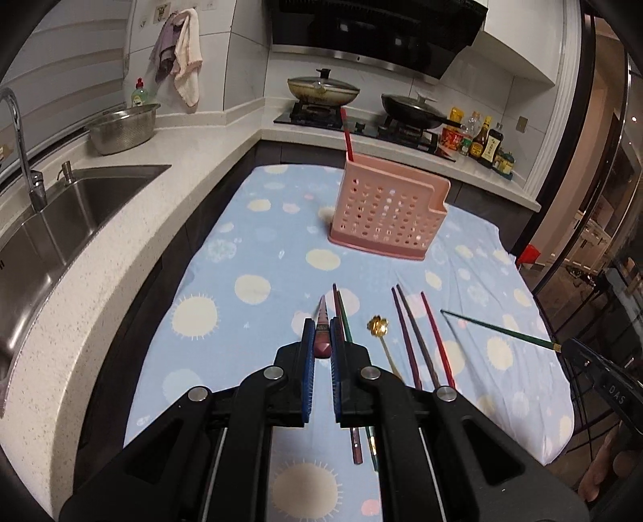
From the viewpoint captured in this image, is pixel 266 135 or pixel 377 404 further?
pixel 266 135

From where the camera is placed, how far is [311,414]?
21.6 cm

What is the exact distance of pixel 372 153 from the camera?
0.79 metres

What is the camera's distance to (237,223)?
414 millimetres

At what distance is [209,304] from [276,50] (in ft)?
4.32

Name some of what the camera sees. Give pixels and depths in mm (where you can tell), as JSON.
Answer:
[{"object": "steel bowl", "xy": [123, 129]}, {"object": "maroon chopstick", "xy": [322, 333]}, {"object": "gold flower-headed spoon", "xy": [380, 327], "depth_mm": 298}, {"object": "pink perforated utensil holder", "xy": [388, 215], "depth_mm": 376}, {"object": "sink", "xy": [60, 225]}]

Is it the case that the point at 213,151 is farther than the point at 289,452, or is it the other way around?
the point at 213,151

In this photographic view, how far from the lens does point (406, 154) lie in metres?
0.79

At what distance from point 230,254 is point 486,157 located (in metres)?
1.34

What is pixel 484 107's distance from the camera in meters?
1.06

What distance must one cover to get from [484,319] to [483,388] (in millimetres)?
133

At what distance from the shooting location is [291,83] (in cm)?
83.6

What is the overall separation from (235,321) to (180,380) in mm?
101

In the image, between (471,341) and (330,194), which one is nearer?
(471,341)

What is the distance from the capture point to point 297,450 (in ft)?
0.60

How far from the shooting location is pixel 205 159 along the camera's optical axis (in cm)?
48.3

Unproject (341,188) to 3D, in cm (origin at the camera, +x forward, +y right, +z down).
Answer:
(36.8, 3.0, -11.0)

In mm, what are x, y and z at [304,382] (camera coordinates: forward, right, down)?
(70, -6, 38)
